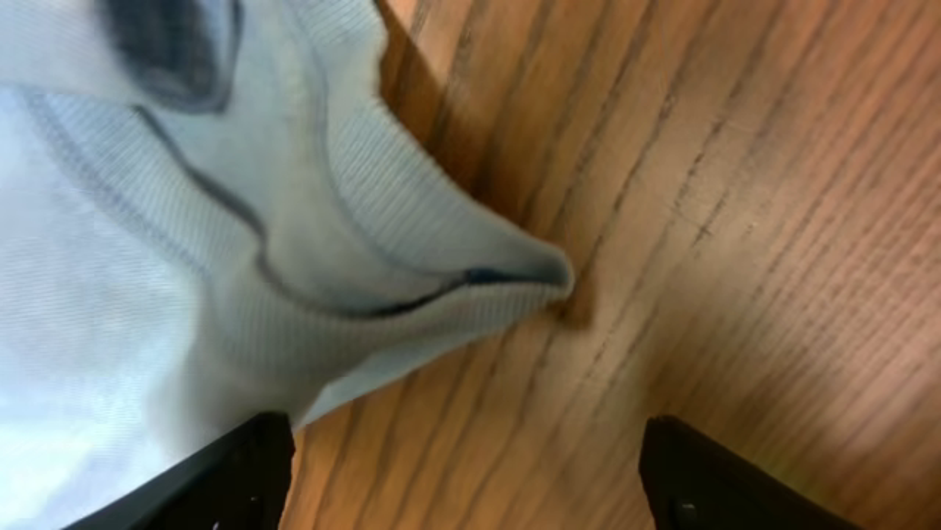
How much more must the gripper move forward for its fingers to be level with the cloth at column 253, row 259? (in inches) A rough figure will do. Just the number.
1
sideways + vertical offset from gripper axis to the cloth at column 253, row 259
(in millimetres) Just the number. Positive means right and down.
-48, -27
